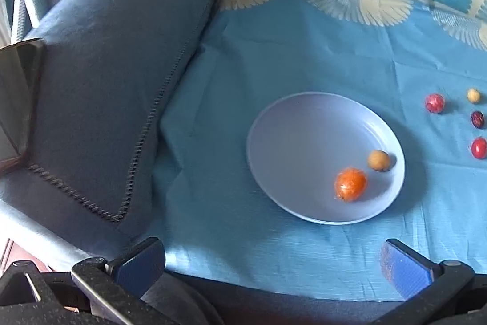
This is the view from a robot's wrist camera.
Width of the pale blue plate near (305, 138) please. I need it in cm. Maybe 20.0 cm.
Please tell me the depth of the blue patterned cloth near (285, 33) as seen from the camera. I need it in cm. It's 57.7 cm away.
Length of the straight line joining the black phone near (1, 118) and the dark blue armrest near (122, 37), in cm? About 17.6 cm apart.
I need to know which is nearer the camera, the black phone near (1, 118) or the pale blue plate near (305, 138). The black phone is nearer the lens.
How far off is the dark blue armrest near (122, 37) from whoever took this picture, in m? Maybe 0.343 m.
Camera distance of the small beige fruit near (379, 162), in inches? I'd say 15.8 in.
